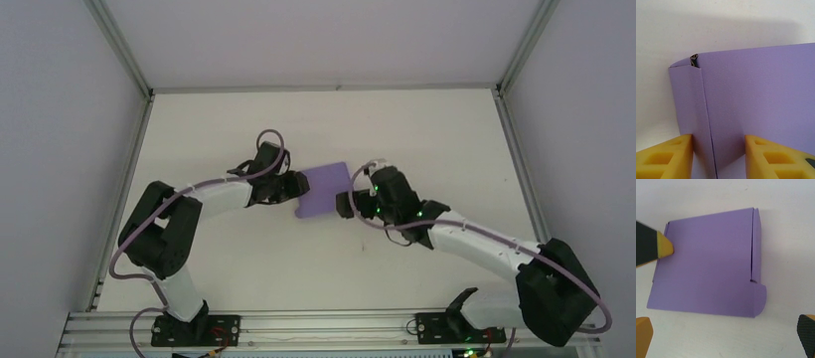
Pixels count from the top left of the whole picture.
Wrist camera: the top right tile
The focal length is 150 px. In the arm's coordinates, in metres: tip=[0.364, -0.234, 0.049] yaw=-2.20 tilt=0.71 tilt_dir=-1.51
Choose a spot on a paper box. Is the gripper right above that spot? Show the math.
Paper box: pixel (765, 105)
Spot straight below the gripper: (720, 142)
Error right in the picture ≈ 0.022 m
Error up in the picture ≈ 0.023 m
Picture right, in the arm's axes = (cos(yaw), sin(yaw)) = (cos(-2.20), sin(-2.20)) = (-0.589, -0.808)
Picture up, in the arm's axes = (-sin(yaw), cos(yaw)) = (0.808, -0.589)
Move = error right × picture right + error up × picture up = 0.022 × (-0.589, -0.808) + 0.023 × (0.808, -0.589) = (0.006, -0.031) m
Goal = tip + move = (0.364, -0.234) + (0.006, -0.031) = (0.370, -0.265) m
Length of the move = √(0.006² + (-0.031)²) = 0.032 m
Lined up (within 0.02 m)? 0.032 ≥ 0.02, so no
